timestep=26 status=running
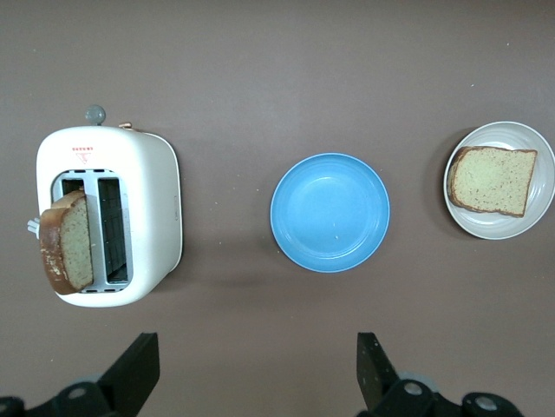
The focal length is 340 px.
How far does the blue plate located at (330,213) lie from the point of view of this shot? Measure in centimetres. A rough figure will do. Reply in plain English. The estimated depth of the blue plate located at (330,213) from the camera is 57 cm.
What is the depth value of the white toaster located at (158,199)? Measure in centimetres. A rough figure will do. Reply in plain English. The white toaster located at (158,199) appears at a camera distance of 44 cm.
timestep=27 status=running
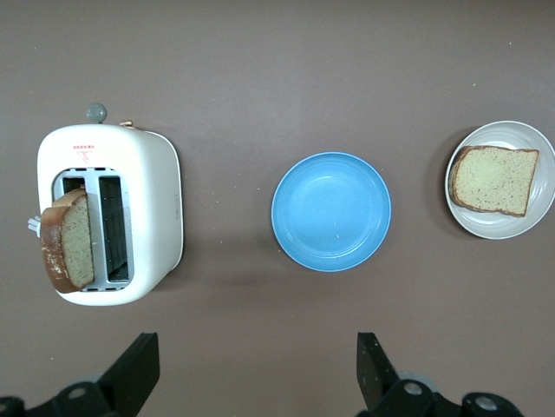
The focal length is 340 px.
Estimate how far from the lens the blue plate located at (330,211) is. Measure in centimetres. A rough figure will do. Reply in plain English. Measured from the camera, the blue plate located at (330,211) is 57 cm away.
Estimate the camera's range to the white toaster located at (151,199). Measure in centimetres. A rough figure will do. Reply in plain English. The scene depth at the white toaster located at (151,199) is 41 cm.
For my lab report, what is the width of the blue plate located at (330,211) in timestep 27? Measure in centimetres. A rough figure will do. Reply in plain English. Side to side, the width of the blue plate located at (330,211) in timestep 27 is about 20 cm.
